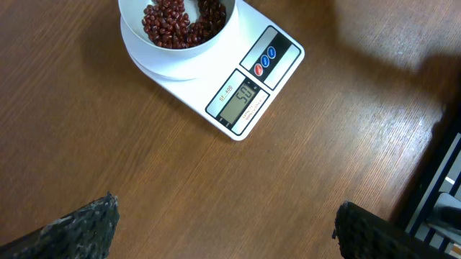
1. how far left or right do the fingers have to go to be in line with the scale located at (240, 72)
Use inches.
Right: 0.5 in.
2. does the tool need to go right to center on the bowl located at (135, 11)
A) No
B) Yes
A)
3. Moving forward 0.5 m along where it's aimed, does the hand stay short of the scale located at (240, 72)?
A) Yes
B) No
B)
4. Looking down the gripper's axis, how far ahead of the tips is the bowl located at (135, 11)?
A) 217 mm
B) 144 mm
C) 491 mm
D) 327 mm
A)
